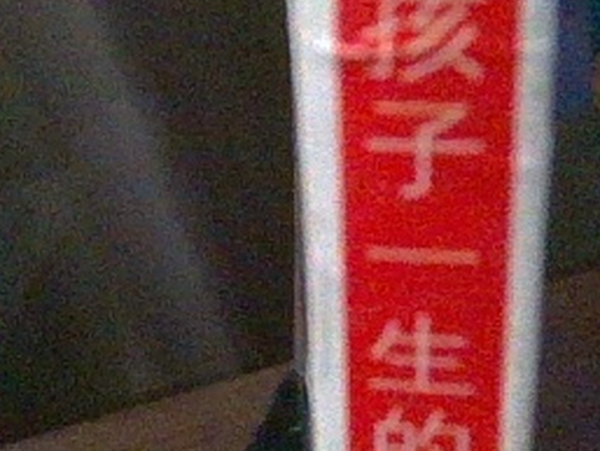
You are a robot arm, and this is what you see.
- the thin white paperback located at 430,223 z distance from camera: 6 cm
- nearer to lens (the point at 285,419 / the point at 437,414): the point at 437,414
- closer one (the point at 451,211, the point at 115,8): the point at 451,211
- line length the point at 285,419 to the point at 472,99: 5 cm
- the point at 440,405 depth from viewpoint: 6 cm
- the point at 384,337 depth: 6 cm
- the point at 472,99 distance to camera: 5 cm
